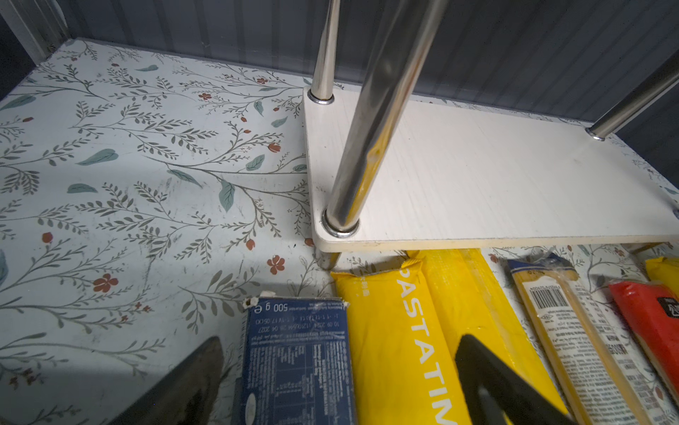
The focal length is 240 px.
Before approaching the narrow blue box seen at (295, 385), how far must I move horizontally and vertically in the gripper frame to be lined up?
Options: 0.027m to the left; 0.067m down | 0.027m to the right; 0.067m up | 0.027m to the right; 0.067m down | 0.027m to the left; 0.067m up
0.027m to the left; 0.067m down
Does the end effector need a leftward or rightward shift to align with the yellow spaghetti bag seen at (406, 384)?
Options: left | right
right
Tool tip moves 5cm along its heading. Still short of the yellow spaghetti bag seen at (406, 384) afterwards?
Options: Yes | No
No
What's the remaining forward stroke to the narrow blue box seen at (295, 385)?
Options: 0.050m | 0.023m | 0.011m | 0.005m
0.023m
